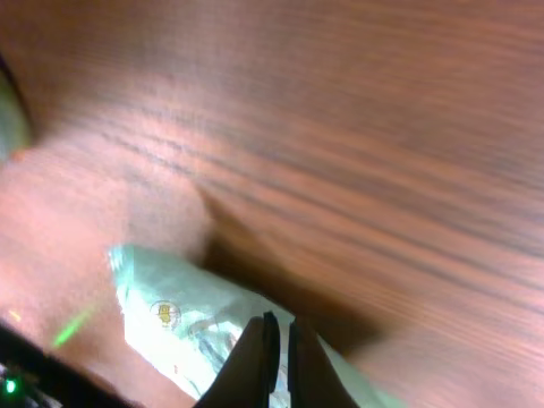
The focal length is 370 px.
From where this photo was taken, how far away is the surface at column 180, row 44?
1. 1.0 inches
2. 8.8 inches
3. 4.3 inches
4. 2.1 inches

3

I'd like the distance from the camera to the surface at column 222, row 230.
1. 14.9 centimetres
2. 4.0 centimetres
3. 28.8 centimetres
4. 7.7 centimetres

1

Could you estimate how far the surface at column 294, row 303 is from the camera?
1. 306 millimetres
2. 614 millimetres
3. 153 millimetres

3

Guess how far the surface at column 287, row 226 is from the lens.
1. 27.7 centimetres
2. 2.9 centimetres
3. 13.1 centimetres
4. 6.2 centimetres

3

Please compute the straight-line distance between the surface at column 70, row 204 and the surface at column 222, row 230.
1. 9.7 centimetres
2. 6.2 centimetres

1

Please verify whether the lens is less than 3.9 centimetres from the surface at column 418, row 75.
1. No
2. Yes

1

